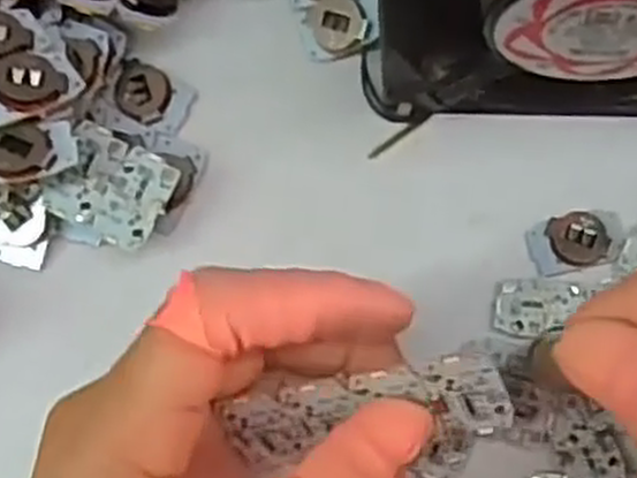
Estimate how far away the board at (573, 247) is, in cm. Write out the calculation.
Opposite edges: (526, 245), (621, 231)
True size ~ 3.1 cm
Size in the image = sqrt((621 - 526)**2 + (245 - 231)**2) = 96 px
Focal length ~ 910 px
Distance = focal length * true size / size in the image = 910 * 3.1 / 96 = 29.4 cm
